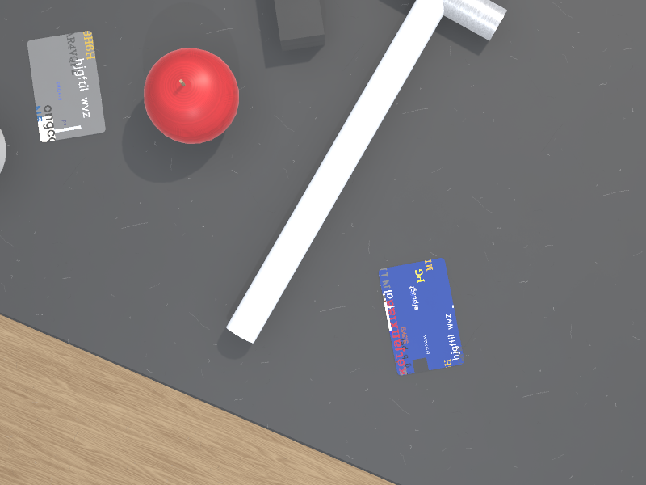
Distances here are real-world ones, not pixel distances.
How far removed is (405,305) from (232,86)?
218 mm

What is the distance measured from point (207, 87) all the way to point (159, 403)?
0.850 meters

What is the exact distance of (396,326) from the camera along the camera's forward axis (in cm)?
64.4

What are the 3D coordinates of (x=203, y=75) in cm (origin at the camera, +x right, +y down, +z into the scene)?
(-8.8, -12.3, 59.5)

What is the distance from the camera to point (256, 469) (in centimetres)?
132.2

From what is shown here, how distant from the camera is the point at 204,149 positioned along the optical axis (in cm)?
65.7

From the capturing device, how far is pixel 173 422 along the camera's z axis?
1.330m

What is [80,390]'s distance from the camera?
52.59 inches

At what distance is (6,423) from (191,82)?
95.1 cm

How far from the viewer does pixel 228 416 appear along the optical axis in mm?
1329

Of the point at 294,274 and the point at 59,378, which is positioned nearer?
the point at 294,274

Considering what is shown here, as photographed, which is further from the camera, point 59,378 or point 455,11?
point 59,378

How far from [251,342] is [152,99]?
7.85 inches

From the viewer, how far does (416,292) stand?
645mm

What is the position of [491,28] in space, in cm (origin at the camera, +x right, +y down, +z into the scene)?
(13.3, -16.9, 63.7)

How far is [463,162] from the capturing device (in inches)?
25.71
